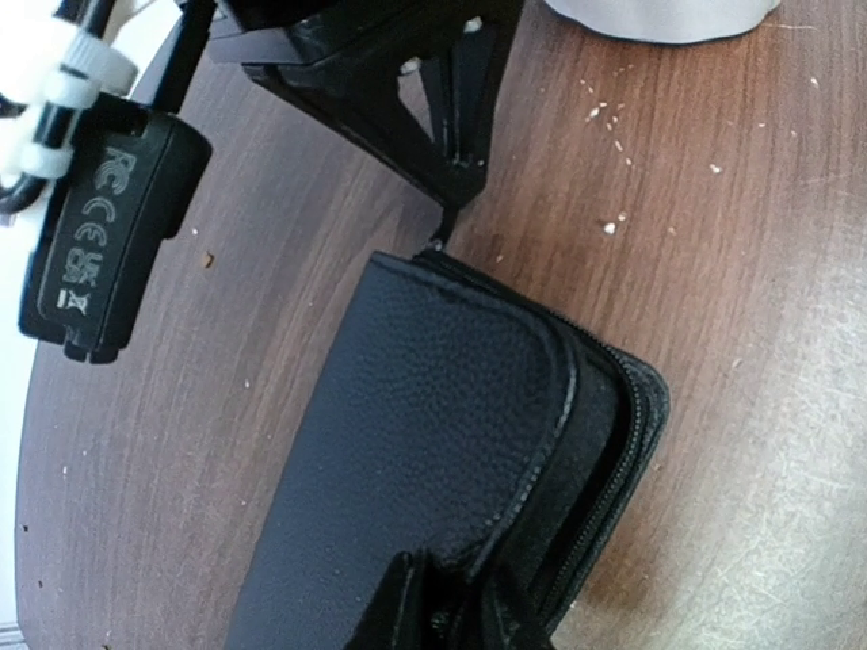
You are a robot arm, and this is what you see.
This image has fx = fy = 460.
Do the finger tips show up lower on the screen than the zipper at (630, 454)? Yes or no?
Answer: yes
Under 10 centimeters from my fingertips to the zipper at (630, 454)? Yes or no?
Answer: yes
